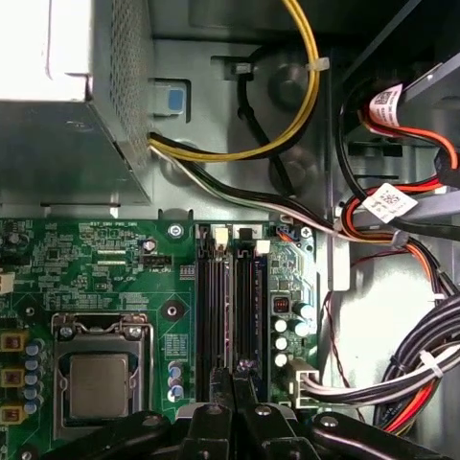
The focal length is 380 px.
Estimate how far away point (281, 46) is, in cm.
22.7
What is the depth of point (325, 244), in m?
0.223
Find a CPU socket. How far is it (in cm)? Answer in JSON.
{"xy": [103, 352], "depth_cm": 19.8}
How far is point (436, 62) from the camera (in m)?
0.141
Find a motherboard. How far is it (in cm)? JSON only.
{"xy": [50, 328], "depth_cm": 20.0}
